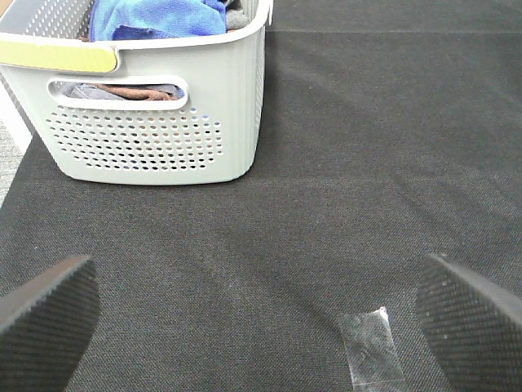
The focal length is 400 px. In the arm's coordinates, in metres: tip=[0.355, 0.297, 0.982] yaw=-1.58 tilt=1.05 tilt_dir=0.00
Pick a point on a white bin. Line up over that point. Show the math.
White bin: at (196, 139)
Going straight down, the gripper lands: below the image
Offset right in the image ≈ -0.061 m
Offset up in the image ≈ 0.233 m
Image right, in the arm's axes = (cos(yaw), sin(yaw)) = (cos(-1.58), sin(-1.58)) = (-0.009, -1.000)
Image up, in the arm's axes = (-sin(yaw), cos(yaw)) = (1.000, -0.009)
Move = offset right * image right + offset up * image up = -0.061 * (-0.009, -1.000) + 0.233 * (1.000, -0.009) = (0.234, 0.059) m
Target = tip + move = (0.355, 0.297) + (0.234, 0.059) = (0.589, 0.356) m
Distance to move = sqrt(0.234^2 + 0.059^2) = 0.241 m
Lined up before moving (within 0.02 m)? 0.241 >= 0.02, so no
